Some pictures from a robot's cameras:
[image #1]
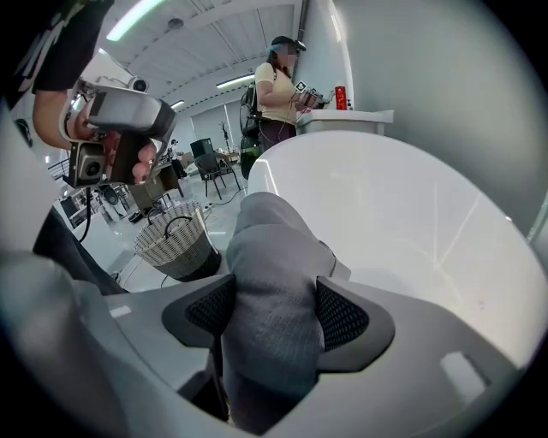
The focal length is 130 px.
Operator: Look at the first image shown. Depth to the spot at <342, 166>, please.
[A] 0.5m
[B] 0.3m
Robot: [A] 0.5m
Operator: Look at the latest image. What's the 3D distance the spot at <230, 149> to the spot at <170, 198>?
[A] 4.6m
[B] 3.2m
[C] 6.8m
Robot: [B] 3.2m
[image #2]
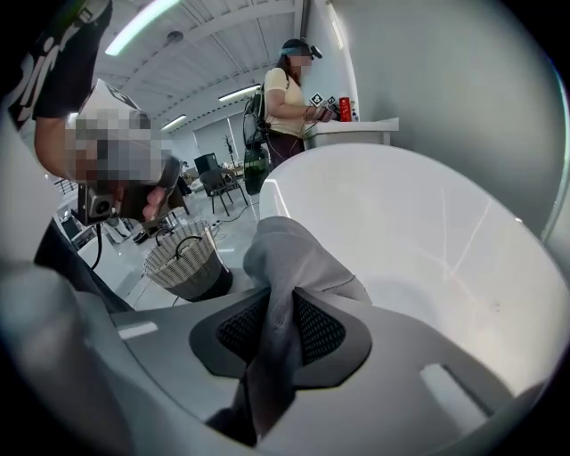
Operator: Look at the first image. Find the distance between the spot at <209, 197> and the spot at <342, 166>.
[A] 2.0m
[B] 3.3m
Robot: [A] 2.0m
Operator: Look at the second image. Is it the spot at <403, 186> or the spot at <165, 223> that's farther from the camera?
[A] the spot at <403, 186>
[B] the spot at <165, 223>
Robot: [B] the spot at <165, 223>
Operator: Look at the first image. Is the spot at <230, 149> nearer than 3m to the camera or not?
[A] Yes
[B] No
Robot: [B] No
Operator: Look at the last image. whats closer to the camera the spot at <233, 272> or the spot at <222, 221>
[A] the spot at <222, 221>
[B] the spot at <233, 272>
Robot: [B] the spot at <233, 272>
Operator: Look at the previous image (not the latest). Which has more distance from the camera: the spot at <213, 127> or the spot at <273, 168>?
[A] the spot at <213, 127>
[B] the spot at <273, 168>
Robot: [A] the spot at <213, 127>
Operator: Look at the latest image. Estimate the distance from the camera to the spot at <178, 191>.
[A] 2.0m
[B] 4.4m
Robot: [A] 2.0m
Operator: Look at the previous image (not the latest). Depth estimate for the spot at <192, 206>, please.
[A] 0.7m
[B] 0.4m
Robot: [A] 0.7m
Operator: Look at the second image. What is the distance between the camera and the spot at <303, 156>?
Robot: 0.5m
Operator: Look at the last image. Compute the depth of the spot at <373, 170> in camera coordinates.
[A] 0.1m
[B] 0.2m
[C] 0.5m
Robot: [C] 0.5m
